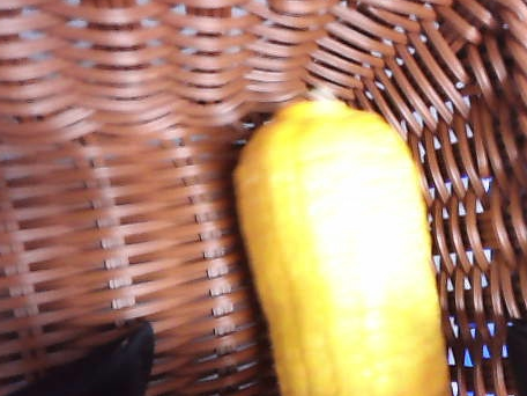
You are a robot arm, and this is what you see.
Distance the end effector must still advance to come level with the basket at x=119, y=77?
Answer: 1.3 centimetres
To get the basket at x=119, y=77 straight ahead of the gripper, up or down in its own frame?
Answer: Up
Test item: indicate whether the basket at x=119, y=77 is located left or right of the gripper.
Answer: Left
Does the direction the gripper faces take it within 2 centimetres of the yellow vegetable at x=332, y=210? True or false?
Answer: False
